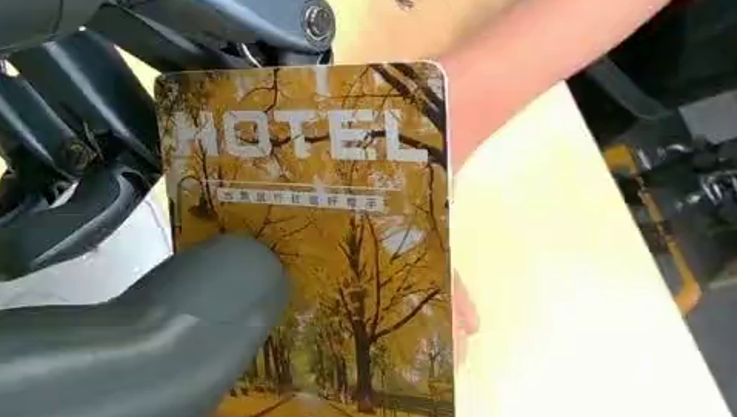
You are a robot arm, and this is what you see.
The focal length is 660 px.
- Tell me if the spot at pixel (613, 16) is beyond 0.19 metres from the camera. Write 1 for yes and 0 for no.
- 1
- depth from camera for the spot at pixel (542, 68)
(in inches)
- 13.1 inches
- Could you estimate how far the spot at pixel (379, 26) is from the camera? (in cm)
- 34.7 centimetres
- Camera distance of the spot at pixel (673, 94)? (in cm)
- 77.8 centimetres
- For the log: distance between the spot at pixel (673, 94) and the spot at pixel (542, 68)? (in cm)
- 51.3 centimetres
